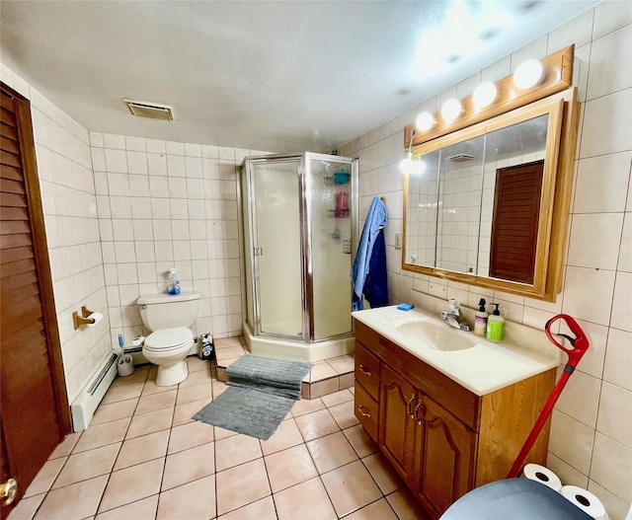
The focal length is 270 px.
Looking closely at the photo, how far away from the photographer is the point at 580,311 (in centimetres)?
108

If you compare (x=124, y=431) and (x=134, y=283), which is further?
(x=134, y=283)

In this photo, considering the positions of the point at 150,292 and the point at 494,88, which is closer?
the point at 494,88

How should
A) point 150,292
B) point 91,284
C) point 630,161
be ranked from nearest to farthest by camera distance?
point 630,161 → point 91,284 → point 150,292

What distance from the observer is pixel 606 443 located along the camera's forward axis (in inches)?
40.4

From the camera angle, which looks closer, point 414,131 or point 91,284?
point 414,131

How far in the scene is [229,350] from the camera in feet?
8.48

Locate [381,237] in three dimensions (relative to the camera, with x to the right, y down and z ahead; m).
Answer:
(0.52, -0.18, 2.12)

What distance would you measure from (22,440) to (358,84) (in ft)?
8.40

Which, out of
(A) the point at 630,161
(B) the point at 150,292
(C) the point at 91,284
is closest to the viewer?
(A) the point at 630,161

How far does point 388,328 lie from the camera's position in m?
1.46

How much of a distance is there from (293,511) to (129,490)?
0.85 metres

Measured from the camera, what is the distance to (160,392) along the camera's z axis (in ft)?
7.25

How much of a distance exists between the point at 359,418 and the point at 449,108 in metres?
1.87

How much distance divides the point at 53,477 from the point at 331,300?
205cm

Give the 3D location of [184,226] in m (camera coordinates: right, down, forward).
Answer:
(-1.28, -0.33, 2.62)

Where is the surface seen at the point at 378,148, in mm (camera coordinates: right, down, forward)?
(497, -885, 2141)

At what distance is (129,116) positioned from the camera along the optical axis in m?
1.94

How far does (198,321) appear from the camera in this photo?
2762mm

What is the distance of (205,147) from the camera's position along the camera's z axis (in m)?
2.61

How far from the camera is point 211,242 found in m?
2.73

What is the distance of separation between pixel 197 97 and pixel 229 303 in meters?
1.91

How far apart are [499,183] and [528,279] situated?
0.48m
